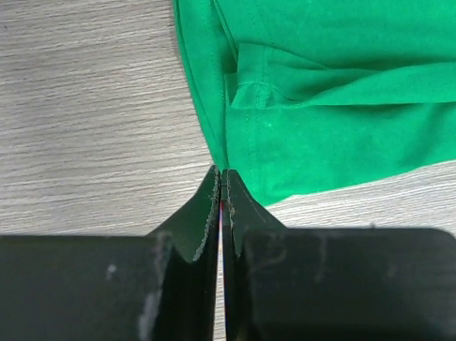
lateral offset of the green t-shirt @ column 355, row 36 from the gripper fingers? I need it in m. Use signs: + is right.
+0.078

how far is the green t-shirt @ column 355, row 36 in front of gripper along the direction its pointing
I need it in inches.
4.0

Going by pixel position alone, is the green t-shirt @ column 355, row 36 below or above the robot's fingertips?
above

